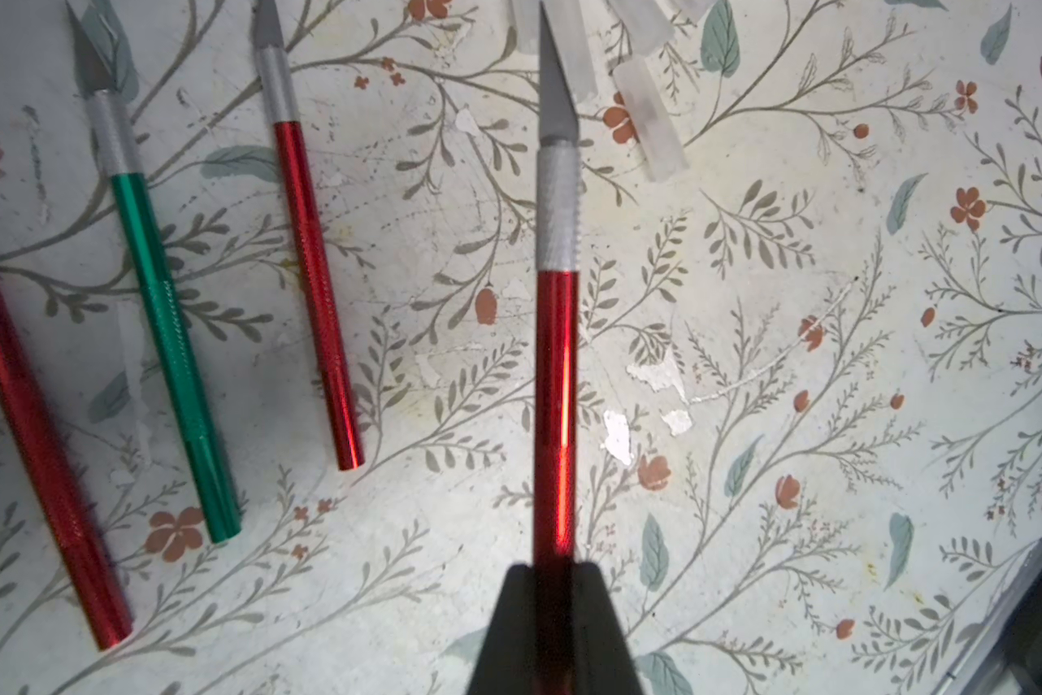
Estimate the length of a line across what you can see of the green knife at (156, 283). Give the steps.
True size ≈ 13.4 cm
Edges: (81, 24), (230, 538)
Apparent size = √((230 − 81)² + (538 − 24)²) = 535 px
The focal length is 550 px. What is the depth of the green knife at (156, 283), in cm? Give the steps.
Depth = focal length × true size / apparent size = 550 × 13.4 / 535 = 13.8 cm
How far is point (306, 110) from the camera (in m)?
0.161
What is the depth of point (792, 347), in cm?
20.8
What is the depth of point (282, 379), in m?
0.157
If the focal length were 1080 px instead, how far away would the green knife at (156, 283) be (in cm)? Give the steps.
Depth = focal length × true size / apparent size = 1080 × 13.4 / 535 = 27.1 cm
